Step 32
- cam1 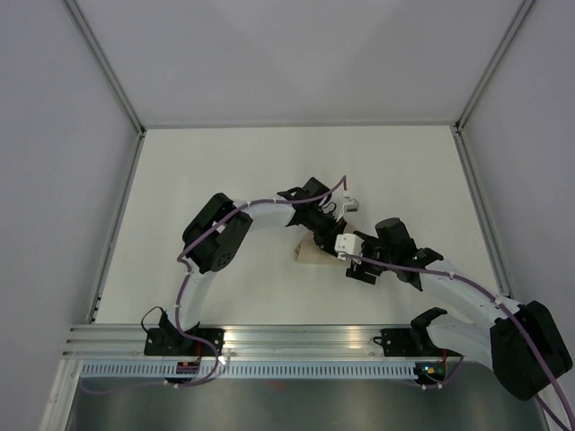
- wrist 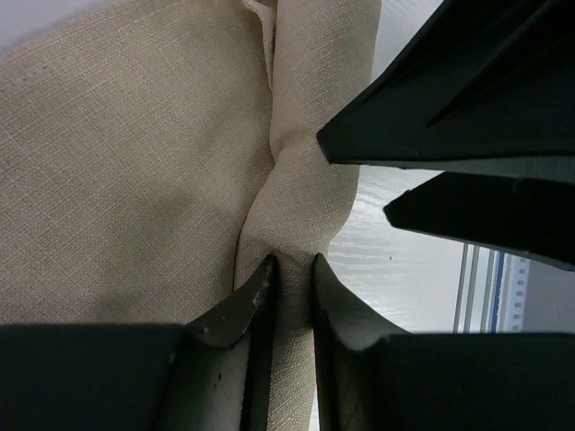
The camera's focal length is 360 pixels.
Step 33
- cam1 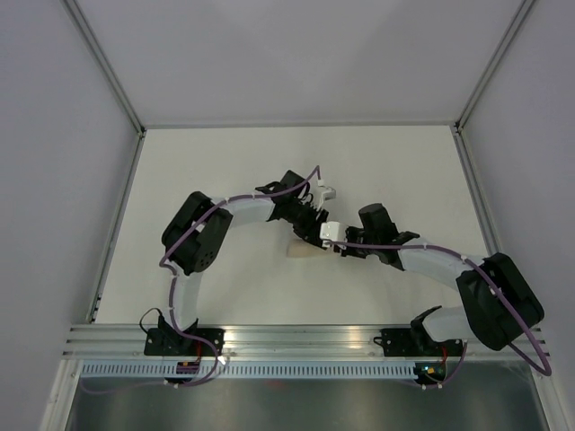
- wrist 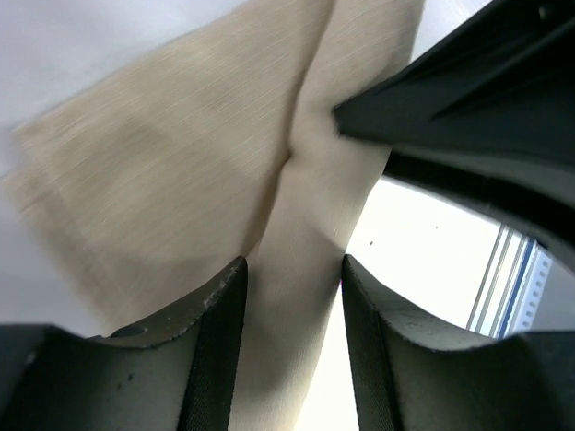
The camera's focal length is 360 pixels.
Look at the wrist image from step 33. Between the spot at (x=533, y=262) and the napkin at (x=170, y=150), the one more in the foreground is the napkin at (x=170, y=150).
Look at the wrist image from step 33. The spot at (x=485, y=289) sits 11.9 inches from the camera.
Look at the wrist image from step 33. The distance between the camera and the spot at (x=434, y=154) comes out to 4.6 inches.
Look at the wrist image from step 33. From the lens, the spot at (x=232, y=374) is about 4.5 inches away.
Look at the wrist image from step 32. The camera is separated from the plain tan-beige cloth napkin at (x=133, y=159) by 4.8 inches.
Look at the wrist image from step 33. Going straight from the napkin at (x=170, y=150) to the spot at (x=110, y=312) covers 2.4 inches.
